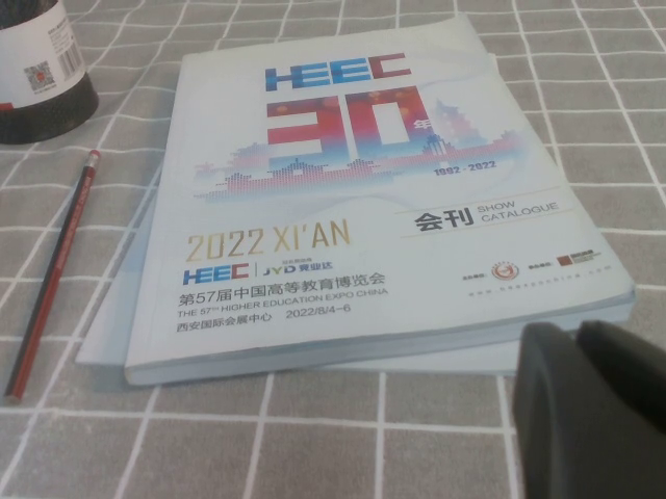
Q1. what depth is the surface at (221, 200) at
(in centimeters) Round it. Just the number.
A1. 33

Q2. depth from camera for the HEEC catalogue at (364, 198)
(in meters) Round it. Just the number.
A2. 0.32

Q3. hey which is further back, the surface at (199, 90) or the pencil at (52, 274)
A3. surface at (199, 90)

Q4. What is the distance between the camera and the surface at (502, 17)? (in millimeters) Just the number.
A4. 490

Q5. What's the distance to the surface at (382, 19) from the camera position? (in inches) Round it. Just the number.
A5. 20

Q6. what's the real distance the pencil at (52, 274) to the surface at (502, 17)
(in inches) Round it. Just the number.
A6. 15

